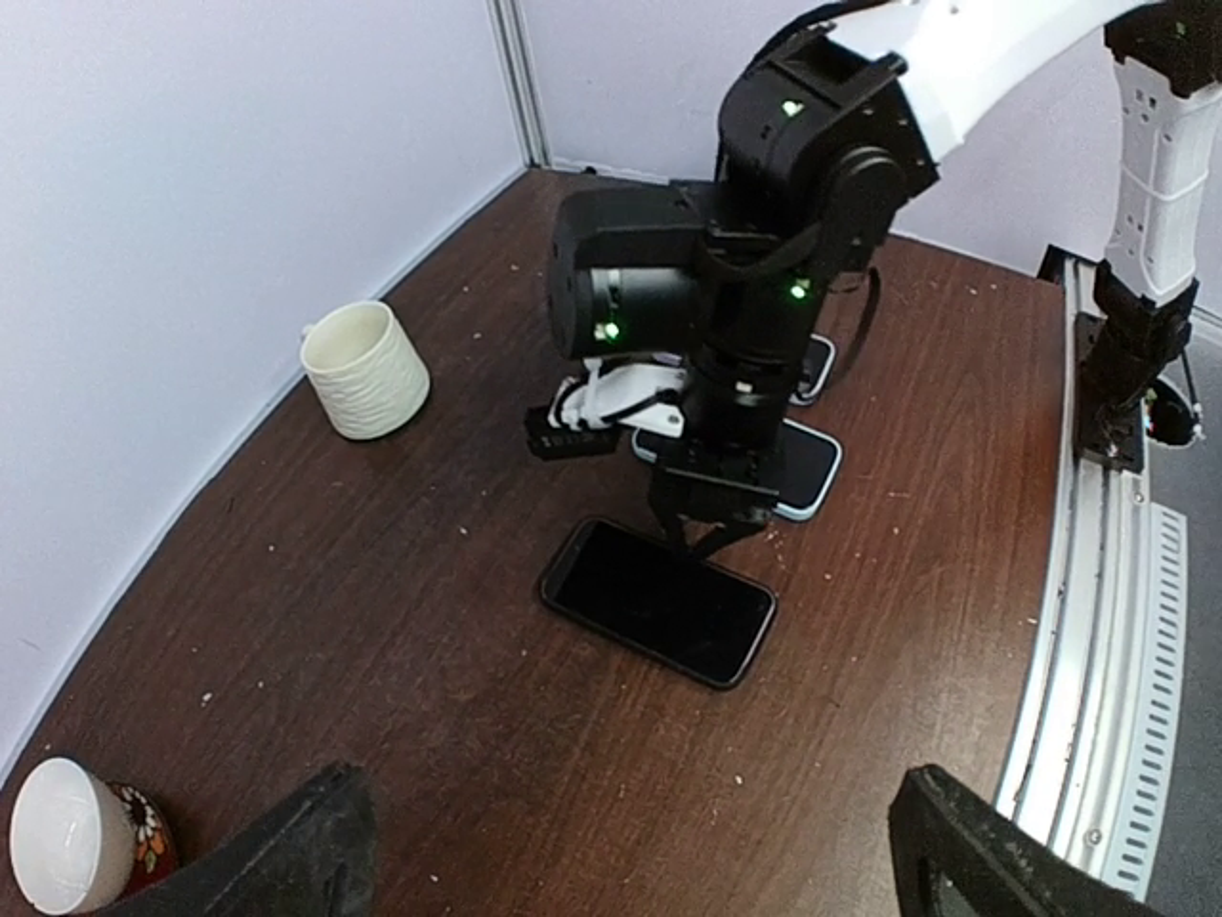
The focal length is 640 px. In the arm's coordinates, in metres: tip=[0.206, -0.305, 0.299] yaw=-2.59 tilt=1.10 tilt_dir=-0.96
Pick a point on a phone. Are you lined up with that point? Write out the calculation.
Phone: pixel (680, 610)
Going straight down, the gripper lands at: (689, 882)
Error right in the image ≈ -0.001 m
Error up in the image ≈ 0.173 m
Image right, in the arm's axes = (cos(yaw), sin(yaw)) = (cos(-2.59), sin(-2.59)) = (-0.852, -0.524)
Image up, in the arm's axes = (-sin(yaw), cos(yaw)) = (0.524, -0.852)
Move = error right × image right + error up × image up = -0.001 × (-0.852, -0.524) + 0.173 × (0.524, -0.852) = (0.092, -0.147) m
Goal = tip + move = (0.206, -0.305) + (0.092, -0.147) = (0.298, -0.452) m
Distance to move = √(0.092² + (-0.147)²) = 0.173 m
Lined up (within 0.02 m)? 0.173 ≥ 0.02, so no
